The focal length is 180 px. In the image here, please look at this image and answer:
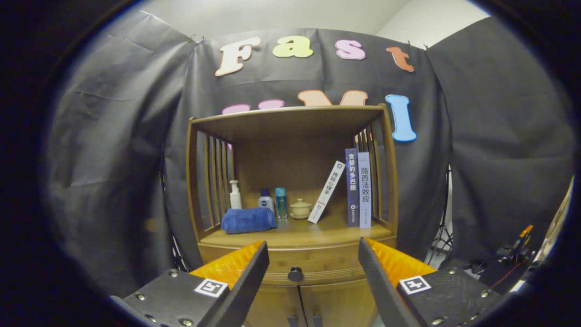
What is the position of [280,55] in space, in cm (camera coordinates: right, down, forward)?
(-8.7, -72.3, 87.9)

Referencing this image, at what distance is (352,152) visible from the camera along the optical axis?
518 millimetres

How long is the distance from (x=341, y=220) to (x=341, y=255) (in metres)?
0.219

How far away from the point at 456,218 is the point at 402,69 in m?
1.215

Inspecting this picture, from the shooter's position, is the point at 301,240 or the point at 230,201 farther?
the point at 230,201

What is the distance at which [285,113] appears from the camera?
44.9cm

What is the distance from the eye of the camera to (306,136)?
738 mm

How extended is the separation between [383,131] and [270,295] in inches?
24.14

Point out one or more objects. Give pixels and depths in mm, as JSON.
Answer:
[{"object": "leaning book", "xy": [326, 192], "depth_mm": 573}, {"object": "wooden cabinet", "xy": [294, 227], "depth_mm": 554}, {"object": "white pump bottle", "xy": [235, 195], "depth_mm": 674}, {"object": "folded blue cloth", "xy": [248, 219], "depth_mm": 515}, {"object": "dark round knob", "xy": [295, 274], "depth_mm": 338}]

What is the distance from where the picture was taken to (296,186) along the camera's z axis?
0.760 m

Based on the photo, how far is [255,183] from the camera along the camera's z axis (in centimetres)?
77.0

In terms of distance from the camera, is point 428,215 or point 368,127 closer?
point 368,127

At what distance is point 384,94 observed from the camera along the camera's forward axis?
83.4 centimetres

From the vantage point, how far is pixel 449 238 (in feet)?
2.730

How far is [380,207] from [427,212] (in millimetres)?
621

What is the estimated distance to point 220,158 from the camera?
63.5cm

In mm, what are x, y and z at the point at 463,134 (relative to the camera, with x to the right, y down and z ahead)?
(1049, -236, 713)

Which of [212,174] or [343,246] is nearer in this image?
[343,246]
